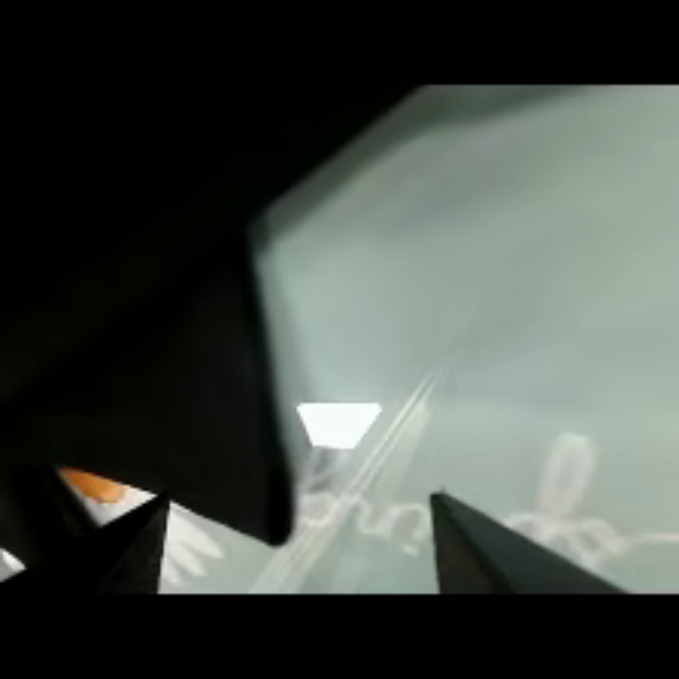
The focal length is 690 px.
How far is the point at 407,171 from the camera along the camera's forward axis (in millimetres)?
154

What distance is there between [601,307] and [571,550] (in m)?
0.08

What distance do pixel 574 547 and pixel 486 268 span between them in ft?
0.29

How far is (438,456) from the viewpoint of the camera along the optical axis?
199 mm

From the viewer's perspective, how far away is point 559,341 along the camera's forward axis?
159 mm

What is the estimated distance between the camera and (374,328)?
18.3 centimetres

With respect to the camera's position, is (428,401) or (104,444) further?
(104,444)

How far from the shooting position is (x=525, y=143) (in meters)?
0.14

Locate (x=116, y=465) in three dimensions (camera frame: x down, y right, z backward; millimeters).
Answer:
(35, -70, -275)

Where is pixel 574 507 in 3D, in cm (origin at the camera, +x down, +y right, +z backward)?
(3.5, 7.4, -18.5)

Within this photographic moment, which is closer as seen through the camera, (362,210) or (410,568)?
(362,210)

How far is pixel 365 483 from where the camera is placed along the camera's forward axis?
0.725 feet

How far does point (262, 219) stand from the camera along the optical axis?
0.592 ft

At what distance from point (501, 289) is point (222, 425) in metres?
0.11

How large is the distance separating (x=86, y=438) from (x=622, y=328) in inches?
7.73

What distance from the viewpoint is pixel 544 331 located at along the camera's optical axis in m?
0.16

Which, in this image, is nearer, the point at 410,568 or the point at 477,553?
the point at 477,553

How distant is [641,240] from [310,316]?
0.276 feet

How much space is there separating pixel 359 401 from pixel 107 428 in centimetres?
11.0

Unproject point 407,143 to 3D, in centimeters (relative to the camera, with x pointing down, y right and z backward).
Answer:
(-5.0, 2.4, -15.0)

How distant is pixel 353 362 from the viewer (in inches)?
7.62
